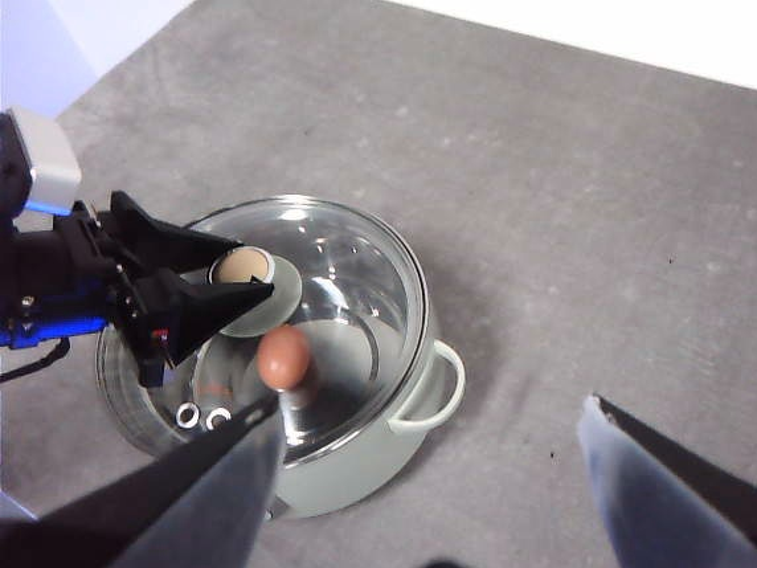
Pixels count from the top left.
### Based on the hand-eye camera, up or down to aim at the pot at (347, 474)?
Down.

### Is the pot at (347, 474) on the gripper's right or left side?
Left.

### How much farther forward along the tool axis is the egg at (285, 356) than the fingertips? Round it.
0.32m.

